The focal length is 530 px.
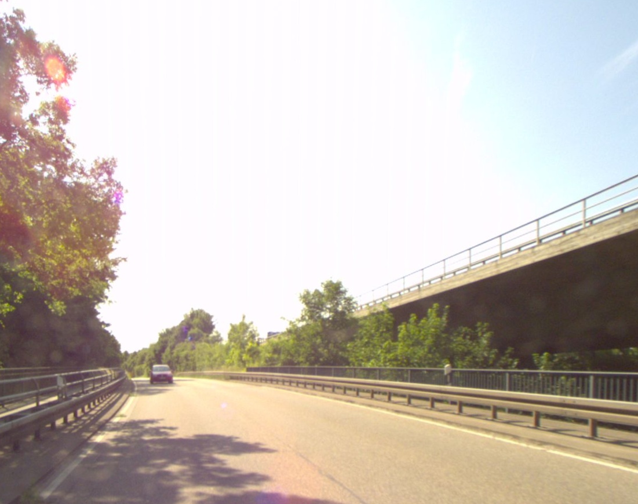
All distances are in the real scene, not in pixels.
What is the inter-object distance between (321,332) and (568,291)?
1240cm

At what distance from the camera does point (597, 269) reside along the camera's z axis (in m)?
25.0

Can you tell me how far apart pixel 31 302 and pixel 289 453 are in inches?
898

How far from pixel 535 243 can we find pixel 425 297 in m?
8.64

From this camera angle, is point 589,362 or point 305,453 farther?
point 589,362

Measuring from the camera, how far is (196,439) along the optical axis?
10.5 m

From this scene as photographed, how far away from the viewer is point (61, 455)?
7.92 m

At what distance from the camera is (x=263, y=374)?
123 feet

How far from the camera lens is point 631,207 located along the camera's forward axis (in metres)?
20.1

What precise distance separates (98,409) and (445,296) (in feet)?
69.4

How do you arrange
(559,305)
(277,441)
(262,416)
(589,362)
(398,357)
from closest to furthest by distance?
(277,441), (262,416), (398,357), (559,305), (589,362)

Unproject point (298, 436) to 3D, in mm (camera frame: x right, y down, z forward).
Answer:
(-435, 3889, 10879)

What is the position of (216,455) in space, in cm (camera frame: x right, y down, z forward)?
(-178, 352, 864)

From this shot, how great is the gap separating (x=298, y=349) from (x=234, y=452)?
25.2 meters

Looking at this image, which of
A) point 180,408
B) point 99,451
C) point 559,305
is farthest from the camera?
point 559,305

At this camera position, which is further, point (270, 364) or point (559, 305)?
point (270, 364)

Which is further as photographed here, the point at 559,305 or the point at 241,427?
the point at 559,305

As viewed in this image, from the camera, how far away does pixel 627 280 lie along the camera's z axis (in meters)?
24.9

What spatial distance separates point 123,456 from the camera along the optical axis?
833cm

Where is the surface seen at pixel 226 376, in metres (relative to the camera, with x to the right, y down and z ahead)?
(-7.78, 10.34, 42.84)

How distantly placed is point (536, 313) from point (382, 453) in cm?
2341

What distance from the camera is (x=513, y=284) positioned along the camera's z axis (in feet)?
91.9

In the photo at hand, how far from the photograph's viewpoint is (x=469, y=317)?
3542 centimetres
